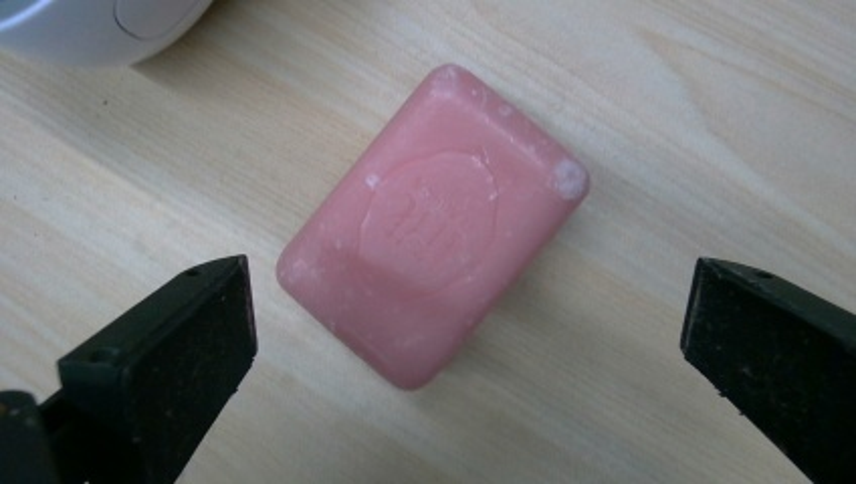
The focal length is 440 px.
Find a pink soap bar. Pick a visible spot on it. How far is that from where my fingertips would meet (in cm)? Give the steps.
Where the fingertips would meet: pixel (462, 267), depth ≈ 11.2 cm
Pink soap bar: pixel (433, 220), depth ≈ 11.0 cm
Ahead = object depth - fingertip depth = 11.0 - 11.2 = -0.2 cm
Right of the fingertips ≈ -0.7 cm
Down from the fingertips ≈ -1.2 cm
Straight-line distance = √(ahead² + right² + down²) = √((-0.2)² + (-0.7)² + (-1.2)²) = 1.4 cm
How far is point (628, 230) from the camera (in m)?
0.135
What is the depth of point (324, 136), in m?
0.142
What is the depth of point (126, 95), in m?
0.146
